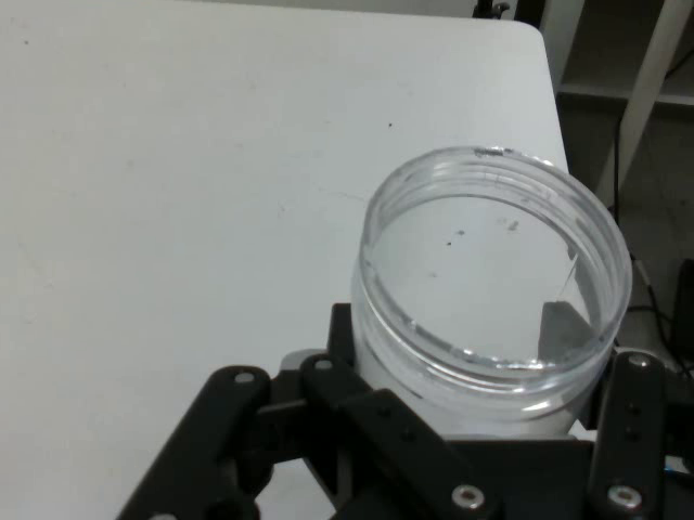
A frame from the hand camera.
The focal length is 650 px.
Point column 582, row 142 — depth (inches)? Round it. Format: JSON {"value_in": 53}
For this image, determine the depth of point column 230, row 125. [inches] Round it. Format: JSON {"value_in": 22}
Report the depth value at point column 588, row 129. [inches] Round it. Format: JSON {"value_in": 54}
